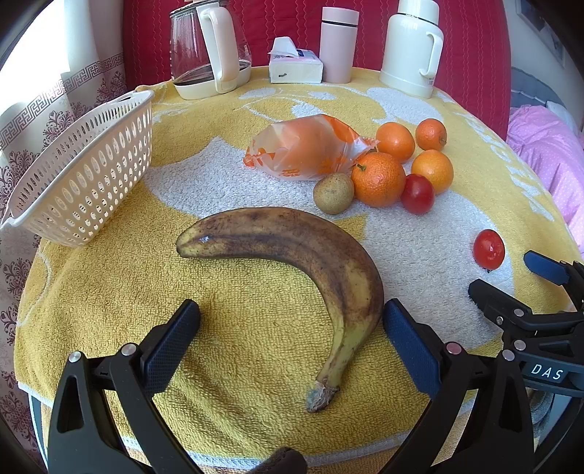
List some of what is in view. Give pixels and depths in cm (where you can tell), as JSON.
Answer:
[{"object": "white basket", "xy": [79, 179]}, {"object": "orange plastic bag", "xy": [303, 153], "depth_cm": 12.9}, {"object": "overripe banana", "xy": [310, 266], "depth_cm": 10.8}]

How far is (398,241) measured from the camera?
14.0cm

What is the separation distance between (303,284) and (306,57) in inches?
15.77

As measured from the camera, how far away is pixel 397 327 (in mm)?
89

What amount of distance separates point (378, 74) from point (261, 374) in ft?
1.97

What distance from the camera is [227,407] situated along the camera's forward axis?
81mm

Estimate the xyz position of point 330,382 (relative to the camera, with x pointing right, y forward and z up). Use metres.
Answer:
(0.018, 0.084, -0.064)

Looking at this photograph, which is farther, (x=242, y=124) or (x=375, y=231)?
(x=242, y=124)

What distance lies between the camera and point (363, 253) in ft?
0.36

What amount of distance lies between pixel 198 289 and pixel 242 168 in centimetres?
11.2

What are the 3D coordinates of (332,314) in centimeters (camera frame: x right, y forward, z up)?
(2.0, 9.9, -3.5)

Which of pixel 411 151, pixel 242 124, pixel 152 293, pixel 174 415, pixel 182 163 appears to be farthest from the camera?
pixel 242 124

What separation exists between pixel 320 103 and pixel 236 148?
13.9cm

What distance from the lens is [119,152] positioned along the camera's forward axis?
0.394ft

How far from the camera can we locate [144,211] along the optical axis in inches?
6.27

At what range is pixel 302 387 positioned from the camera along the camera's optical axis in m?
0.09

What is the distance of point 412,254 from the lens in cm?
13.4

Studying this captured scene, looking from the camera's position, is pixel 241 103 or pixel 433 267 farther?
pixel 241 103
